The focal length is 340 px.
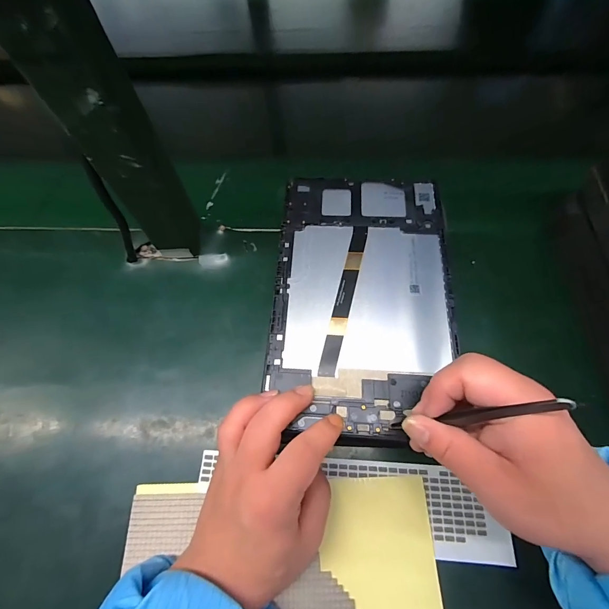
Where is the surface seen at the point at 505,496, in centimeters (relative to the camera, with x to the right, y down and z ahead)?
(10.6, 10.1, 17.7)

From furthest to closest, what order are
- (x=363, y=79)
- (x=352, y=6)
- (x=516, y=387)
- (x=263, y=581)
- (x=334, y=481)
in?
1. (x=352, y=6)
2. (x=363, y=79)
3. (x=334, y=481)
4. (x=263, y=581)
5. (x=516, y=387)

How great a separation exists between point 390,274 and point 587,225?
0.627ft

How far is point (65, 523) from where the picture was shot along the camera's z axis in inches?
10.60

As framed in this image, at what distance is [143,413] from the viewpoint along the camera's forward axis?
0.30m

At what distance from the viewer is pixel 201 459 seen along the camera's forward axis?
0.931ft

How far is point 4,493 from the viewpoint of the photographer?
0.28 m

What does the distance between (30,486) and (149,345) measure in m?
0.15

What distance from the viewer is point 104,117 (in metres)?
0.23

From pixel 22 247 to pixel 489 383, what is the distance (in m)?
0.48

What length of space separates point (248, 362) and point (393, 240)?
17.7cm

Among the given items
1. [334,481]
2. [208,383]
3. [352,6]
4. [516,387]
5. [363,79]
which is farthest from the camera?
[352,6]

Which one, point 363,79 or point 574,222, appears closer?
point 574,222

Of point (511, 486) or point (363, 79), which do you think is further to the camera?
point (363, 79)

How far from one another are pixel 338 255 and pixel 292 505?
0.20 metres

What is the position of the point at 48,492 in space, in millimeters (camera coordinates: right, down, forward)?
(-215, 158, 282)

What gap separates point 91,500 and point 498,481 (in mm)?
303

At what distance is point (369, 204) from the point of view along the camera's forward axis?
324mm

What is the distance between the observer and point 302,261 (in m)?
0.30

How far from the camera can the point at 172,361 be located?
0.32 metres

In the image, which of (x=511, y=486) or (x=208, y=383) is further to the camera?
(x=208, y=383)

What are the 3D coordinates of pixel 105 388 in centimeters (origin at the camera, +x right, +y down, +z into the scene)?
(-18.9, 7.9, 31.8)

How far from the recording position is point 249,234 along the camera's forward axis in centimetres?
38.0
